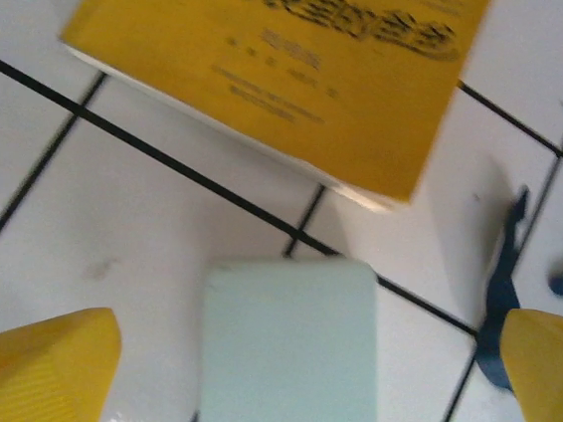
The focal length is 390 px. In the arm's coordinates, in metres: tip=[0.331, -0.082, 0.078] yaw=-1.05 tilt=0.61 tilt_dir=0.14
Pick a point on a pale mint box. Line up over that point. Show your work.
Pale mint box: pixel (291, 342)
Spot straight below the gripper: (276, 295)
Gap right in the picture ≈ 0.006 m
Gap up in the picture ≈ -0.016 m
Picture right, in the arm's axes = (cos(yaw), sin(yaw)) = (cos(-1.05), sin(-1.05)) = (0.498, -0.867)
Picture up, in the arm's axes = (-sin(yaw), cos(yaw)) = (0.867, 0.498)
Move = gap right · picture right + gap up · picture up = 0.006 · (0.498, -0.867) + (-0.016) · (0.867, 0.498) = (-0.011, -0.013) m
Target = tip + move = (0.331, -0.082) + (-0.011, -0.013) = (0.320, -0.095) m
Length of the move = √((-0.011)² + (-0.013)²) = 0.017 m
Already lined up (within 0.02 m)? 0.017 < 0.02, so yes
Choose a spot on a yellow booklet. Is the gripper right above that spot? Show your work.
Yellow booklet: pixel (294, 43)
Spot straight below the gripper: (276, 295)
Gap right in the picture ≈ 0.008 m
Gap up in the picture ≈ 0.096 m
Picture right, in the arm's axes = (cos(yaw), sin(yaw)) = (cos(-1.05), sin(-1.05)) = (0.498, -0.867)
Picture up, in the arm's axes = (-sin(yaw), cos(yaw)) = (0.867, 0.498)
Move = gap right · picture right + gap up · picture up = 0.008 · (0.498, -0.867) + 0.096 · (0.867, 0.498) = (0.087, 0.041) m
Target = tip + move = (0.331, -0.082) + (0.087, 0.041) = (0.418, -0.041) m
Length of the move = √(0.087² + 0.041²) = 0.096 m
Lined up (within 0.02 m)? 0.096 ≥ 0.02, so no
